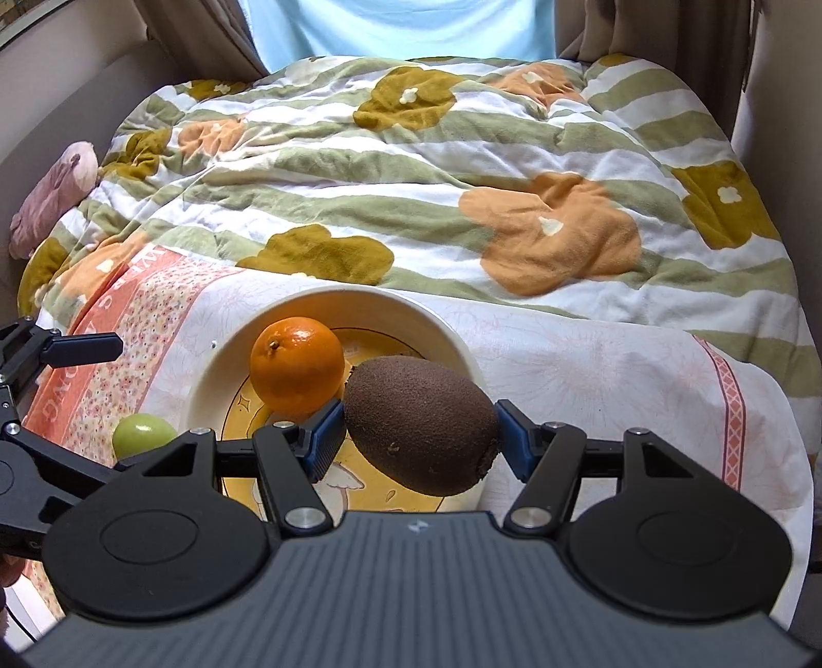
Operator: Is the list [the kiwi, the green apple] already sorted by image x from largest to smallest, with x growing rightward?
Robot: Yes
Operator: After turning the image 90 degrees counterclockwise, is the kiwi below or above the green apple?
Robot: Above
